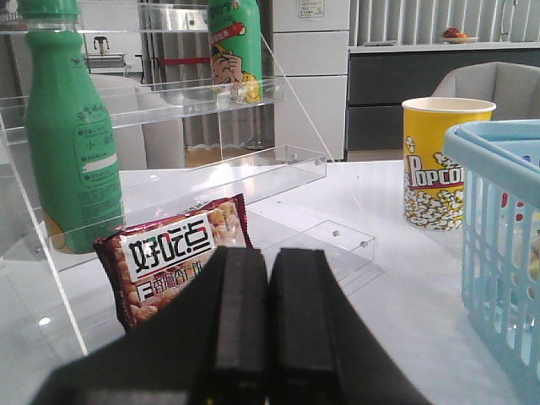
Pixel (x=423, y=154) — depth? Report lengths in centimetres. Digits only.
57.4
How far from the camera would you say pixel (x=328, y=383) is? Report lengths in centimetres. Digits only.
6.8
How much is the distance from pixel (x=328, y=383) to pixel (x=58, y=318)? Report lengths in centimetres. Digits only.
45.2
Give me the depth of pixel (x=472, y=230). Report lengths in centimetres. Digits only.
38.0
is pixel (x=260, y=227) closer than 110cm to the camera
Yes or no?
Yes.
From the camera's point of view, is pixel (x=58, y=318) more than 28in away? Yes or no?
No.
